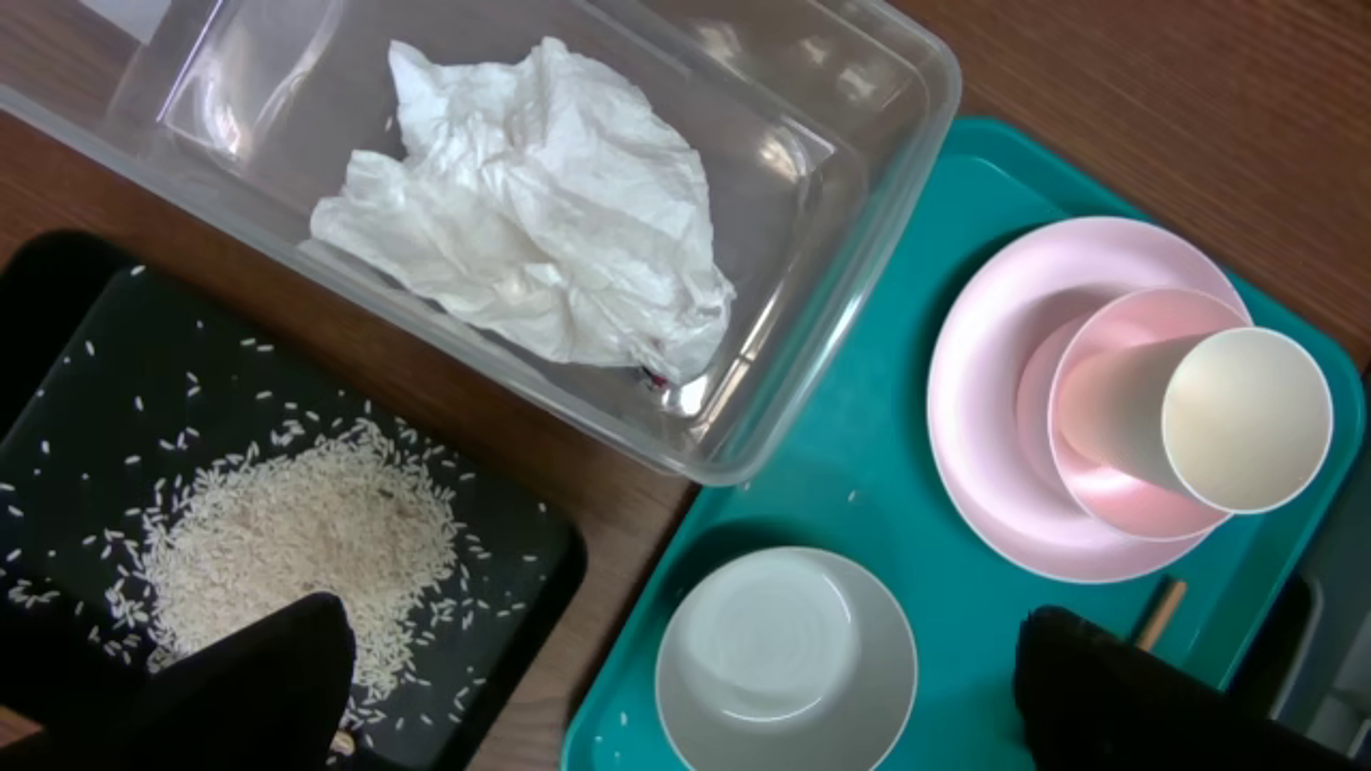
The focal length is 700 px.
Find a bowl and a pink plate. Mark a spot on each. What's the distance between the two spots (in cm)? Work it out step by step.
Bowl: at (787, 660), depth ≈ 36.0 cm
Pink plate: at (1093, 258), depth ≈ 36.2 cm
Difference in the image plane ≈ 26.4 cm
Depth difference = 36.2 - 36.0 = 0.2 cm
Total distance = √(difference in the image plane² + depth difference²) = √(26.4² + 0.2²) = 26.4 cm
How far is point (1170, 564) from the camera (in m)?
0.383
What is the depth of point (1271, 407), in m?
0.288
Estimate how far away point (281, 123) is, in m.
0.326
